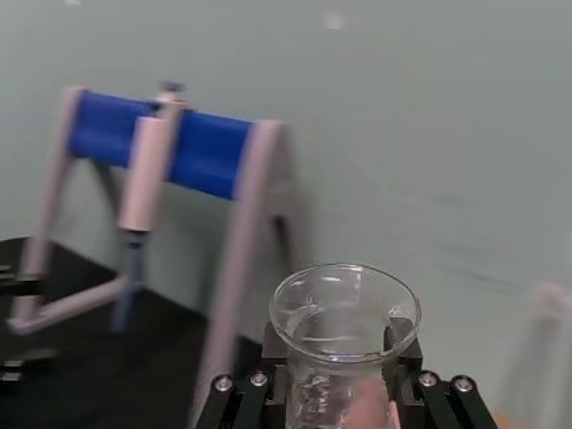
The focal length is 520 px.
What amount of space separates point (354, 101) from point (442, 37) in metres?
0.098

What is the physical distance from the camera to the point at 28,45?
2.592ft

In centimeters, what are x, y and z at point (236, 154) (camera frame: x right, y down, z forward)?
(-4.1, -5.1, 43.6)

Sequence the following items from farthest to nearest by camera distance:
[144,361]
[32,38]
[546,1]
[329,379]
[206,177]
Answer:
[32,38]
[144,361]
[206,177]
[546,1]
[329,379]

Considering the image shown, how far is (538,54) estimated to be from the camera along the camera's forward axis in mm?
359

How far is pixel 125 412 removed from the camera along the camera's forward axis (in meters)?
0.488

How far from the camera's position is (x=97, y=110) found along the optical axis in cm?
54.6

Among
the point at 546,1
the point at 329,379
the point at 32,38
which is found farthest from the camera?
the point at 32,38

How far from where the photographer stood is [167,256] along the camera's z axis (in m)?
0.686

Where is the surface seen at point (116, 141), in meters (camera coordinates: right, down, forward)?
(-0.171, -0.075, 0.527)

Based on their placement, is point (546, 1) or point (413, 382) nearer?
point (413, 382)

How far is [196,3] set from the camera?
559mm

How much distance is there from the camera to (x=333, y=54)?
466mm

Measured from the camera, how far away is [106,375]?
1.755 feet

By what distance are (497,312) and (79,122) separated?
459mm

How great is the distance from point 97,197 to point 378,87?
0.479 meters

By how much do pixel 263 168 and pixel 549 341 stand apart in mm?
263

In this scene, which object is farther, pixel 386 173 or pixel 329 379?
pixel 386 173

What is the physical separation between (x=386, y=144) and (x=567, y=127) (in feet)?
0.488

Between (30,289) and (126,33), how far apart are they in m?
0.354

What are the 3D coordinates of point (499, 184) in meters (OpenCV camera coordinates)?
(0.169, -0.024, 0.399)

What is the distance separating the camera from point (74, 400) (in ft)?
1.629

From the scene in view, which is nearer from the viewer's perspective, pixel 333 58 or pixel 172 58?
pixel 333 58
